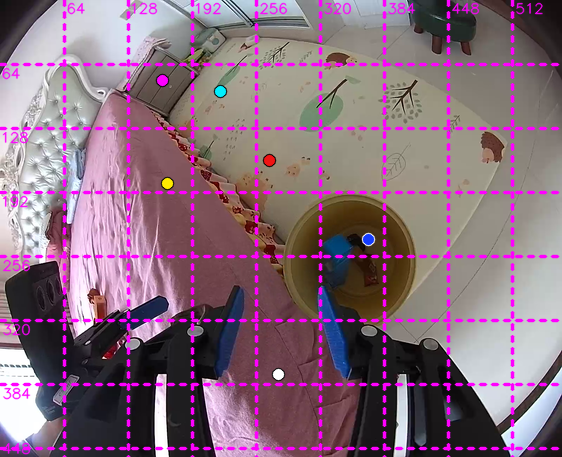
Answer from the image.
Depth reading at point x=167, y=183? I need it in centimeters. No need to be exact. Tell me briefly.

45 centimeters.

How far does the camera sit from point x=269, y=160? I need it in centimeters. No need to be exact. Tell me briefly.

It's 85 centimeters away.

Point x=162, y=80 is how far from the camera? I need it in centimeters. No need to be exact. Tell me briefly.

109 centimeters from the camera.

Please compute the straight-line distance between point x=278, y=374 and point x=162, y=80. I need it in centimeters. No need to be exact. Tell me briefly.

Just about 179 centimeters.

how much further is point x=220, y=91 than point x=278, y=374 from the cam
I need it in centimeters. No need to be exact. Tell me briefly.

Roughly 83 centimeters farther from the camera.

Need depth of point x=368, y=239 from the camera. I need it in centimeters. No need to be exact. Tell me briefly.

I'd say 63 centimeters.

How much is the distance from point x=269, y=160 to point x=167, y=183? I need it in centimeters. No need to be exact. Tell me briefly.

roughly 49 centimeters

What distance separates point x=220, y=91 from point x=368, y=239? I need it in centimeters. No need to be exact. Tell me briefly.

About 118 centimeters, straight-line.

